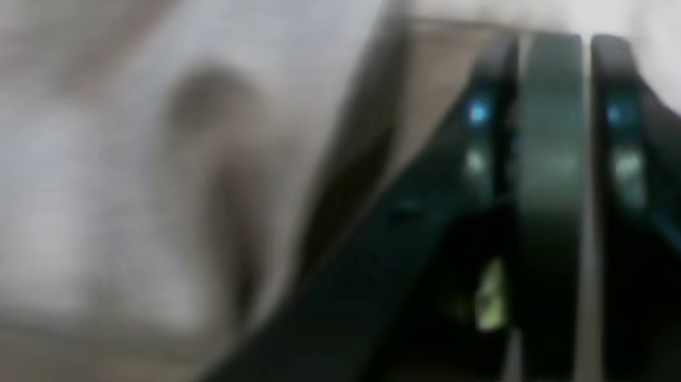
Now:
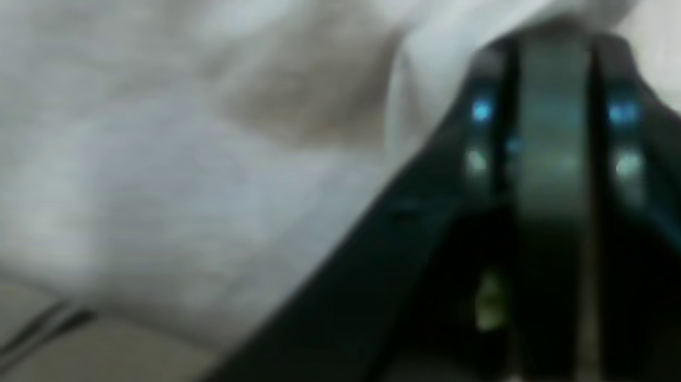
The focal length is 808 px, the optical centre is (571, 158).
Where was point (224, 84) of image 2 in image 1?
out of view
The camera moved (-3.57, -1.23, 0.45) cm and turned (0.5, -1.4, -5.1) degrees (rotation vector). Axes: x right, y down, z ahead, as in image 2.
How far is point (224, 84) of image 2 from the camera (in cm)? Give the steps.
Match in image 1: out of view, so can't triangulate
Estimated depth ≈ 12.5 cm
